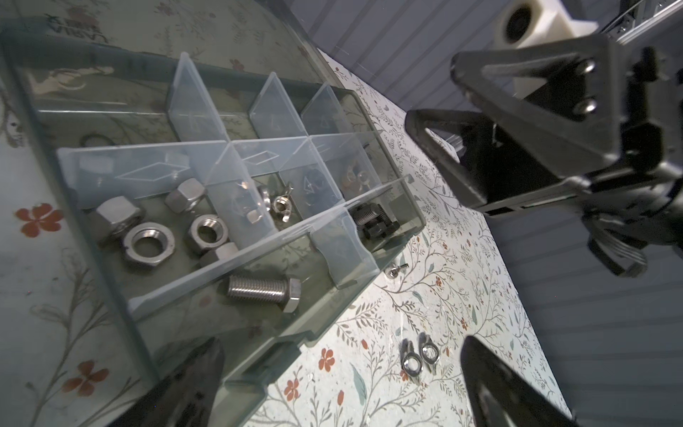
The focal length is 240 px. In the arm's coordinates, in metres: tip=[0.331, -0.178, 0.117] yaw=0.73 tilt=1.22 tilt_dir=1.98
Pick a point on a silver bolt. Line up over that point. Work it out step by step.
Silver bolt: pixel (281, 292)
Where the gripper would land: (272, 362)
Offset right in the picture ≈ 0.008 m
Offset up in the picture ≈ 0.044 m
Picture right, in the arm's axes = (cos(yaw), sin(yaw)) = (cos(0.73), sin(0.73)) = (0.745, 0.667)
Picture up, in the arm's axes = (-sin(yaw), cos(yaw)) = (-0.667, 0.745)
Move = offset right · picture right + offset up · picture up = 0.008 · (0.745, 0.667) + 0.044 · (-0.667, 0.745) = (-0.023, 0.038) m
New position = tip + move = (0.331, -0.178) + (-0.023, 0.038) = (0.308, -0.140) m
Distance to move = √((-0.023)² + 0.038²) = 0.044 m
Lined up before moving (within 0.02 m)? 0.044 ≥ 0.02, so no
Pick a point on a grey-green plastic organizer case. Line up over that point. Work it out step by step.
Grey-green plastic organizer case: pixel (304, 147)
Where the gripper would land: (272, 362)
Offset right in the picture ≈ -0.006 m (measured parallel to the ground, though from here the point appears right of the landing spot)
Offset up in the picture ≈ 0.151 m
Picture right, in the arm's axes = (cos(yaw), sin(yaw)) = (cos(0.73), sin(0.73)) = (0.745, 0.667)
Picture up, in the arm's axes = (-sin(yaw), cos(yaw)) = (-0.667, 0.745)
Move = offset right · picture right + offset up · picture up = -0.006 · (0.745, 0.667) + 0.151 · (-0.667, 0.745) = (-0.105, 0.108) m
New position = tip + move = (0.331, -0.178) + (-0.105, 0.108) = (0.226, -0.070) m
Distance to move = √((-0.105)² + 0.108²) = 0.151 m
Lined up before moving (within 0.02 m)? 0.151 ≥ 0.02, so no
